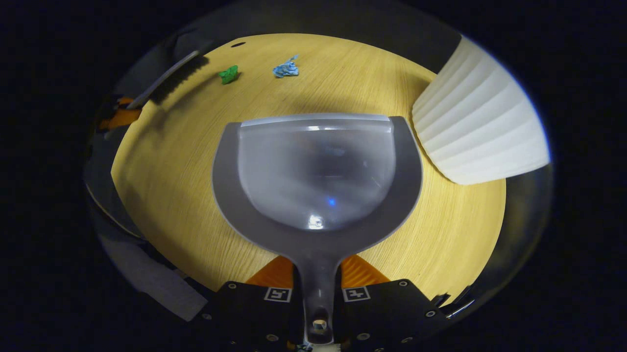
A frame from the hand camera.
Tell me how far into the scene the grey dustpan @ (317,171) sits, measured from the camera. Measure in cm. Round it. 18 centimetres
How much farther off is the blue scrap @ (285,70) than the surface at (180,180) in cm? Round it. 4 centimetres
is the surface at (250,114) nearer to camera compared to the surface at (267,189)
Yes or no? no
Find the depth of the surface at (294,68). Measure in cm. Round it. 23 centimetres
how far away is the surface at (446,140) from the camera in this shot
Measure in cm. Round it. 16 centimetres
